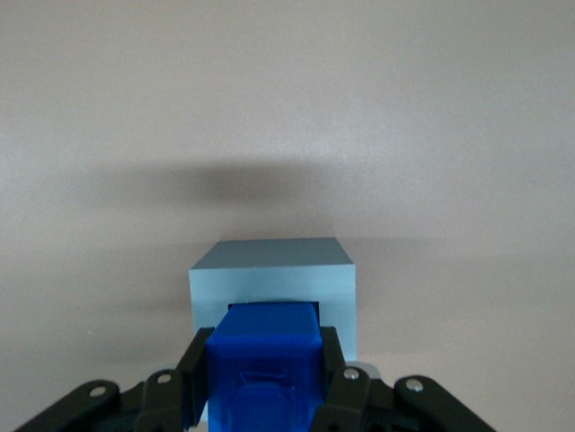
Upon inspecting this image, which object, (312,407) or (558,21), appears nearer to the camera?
(312,407)

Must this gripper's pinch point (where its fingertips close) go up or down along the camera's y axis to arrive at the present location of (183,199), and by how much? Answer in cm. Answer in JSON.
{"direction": "up", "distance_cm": 6.6}

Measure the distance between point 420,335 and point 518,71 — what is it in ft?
0.703

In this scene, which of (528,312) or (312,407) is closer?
(312,407)

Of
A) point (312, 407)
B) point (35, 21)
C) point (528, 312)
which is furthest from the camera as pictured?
point (528, 312)

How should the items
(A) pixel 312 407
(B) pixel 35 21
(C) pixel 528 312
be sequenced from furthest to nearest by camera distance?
(C) pixel 528 312
(B) pixel 35 21
(A) pixel 312 407

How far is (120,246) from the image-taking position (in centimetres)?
26.4

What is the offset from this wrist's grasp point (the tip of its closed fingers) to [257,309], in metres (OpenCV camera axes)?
(-0.007, -0.008, 0.016)

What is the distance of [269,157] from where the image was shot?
25.9cm

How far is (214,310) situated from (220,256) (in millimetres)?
37

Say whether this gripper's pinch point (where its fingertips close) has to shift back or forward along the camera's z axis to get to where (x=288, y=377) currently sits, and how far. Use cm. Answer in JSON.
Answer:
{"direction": "back", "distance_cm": 2.6}

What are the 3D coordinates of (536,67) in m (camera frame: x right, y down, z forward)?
(0.183, -0.112, 0.256)

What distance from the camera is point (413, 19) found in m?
0.251

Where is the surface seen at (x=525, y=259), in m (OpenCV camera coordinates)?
(0.184, 0.034, 0.270)

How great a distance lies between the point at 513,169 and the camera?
26.3cm

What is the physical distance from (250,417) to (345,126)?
0.202m

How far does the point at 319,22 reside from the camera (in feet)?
0.822

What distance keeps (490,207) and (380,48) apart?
14.7cm

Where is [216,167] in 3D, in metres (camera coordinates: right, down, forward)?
(-0.056, -0.036, 0.259)

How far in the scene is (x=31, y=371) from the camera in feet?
0.895

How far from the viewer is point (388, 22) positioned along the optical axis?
251 mm

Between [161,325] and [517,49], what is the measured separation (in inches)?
13.48

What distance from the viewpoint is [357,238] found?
0.874ft

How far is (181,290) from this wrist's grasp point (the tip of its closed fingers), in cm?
13.6

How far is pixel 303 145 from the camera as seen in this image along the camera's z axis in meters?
0.259
